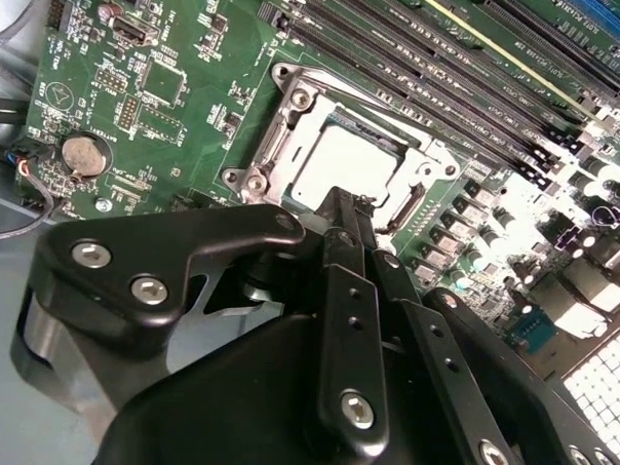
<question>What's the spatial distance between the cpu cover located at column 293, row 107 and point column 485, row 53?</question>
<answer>8.6 cm</answer>
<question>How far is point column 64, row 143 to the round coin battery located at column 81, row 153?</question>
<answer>1.3 cm</answer>
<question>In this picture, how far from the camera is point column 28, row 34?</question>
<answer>18.6 cm</answer>
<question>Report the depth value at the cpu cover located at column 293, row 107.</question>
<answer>18.3 cm</answer>
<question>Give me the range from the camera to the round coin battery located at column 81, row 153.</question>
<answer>19.2 cm</answer>
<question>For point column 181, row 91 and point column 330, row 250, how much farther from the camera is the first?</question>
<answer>7.5 cm</answer>
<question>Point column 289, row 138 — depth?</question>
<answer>18.8 cm</answer>
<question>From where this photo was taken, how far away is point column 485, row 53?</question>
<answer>17.3 cm</answer>
